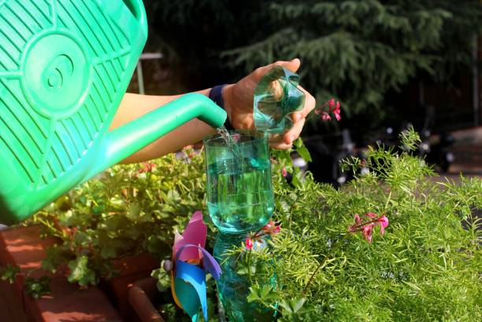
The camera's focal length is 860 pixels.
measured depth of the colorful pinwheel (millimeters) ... 1188
